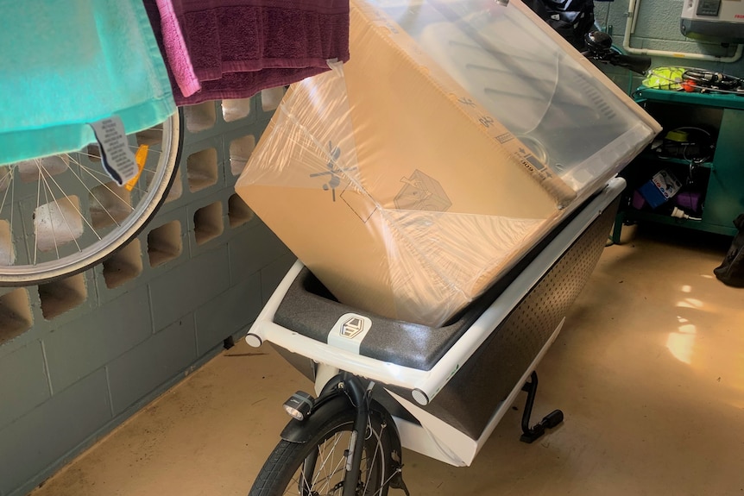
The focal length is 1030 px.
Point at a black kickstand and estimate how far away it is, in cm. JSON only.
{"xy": [528, 412], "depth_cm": 258.8}
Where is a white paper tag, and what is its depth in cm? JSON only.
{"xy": [115, 149], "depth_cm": 148.0}
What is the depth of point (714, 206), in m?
3.536
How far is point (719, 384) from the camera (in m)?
2.862
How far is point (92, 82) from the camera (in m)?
1.496
